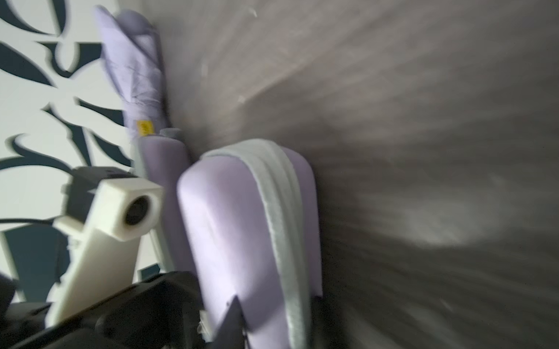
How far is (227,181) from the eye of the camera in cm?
7.9

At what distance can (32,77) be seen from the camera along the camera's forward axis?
507 millimetres

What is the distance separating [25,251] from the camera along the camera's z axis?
0.51 meters

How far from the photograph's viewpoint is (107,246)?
0.490 ft

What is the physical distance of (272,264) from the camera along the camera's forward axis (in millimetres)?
77

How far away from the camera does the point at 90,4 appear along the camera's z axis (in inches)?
21.29

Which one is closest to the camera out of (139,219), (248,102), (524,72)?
(524,72)

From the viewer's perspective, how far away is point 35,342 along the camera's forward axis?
0.13m

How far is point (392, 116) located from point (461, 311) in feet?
0.16

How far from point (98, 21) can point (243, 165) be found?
11.48 inches

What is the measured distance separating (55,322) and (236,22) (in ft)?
0.57

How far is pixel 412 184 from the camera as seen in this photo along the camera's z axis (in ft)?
0.21

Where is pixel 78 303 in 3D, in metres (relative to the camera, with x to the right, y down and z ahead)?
(-0.112, 0.067, 0.143)

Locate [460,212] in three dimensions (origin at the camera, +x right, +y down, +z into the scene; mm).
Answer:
(42, 8, 56)

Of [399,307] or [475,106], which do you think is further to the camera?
[399,307]

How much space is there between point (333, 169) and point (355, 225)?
20mm

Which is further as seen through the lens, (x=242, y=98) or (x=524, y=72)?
(x=242, y=98)

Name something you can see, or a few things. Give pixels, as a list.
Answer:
- case (222, 235)
- grey zip band (282, 235)
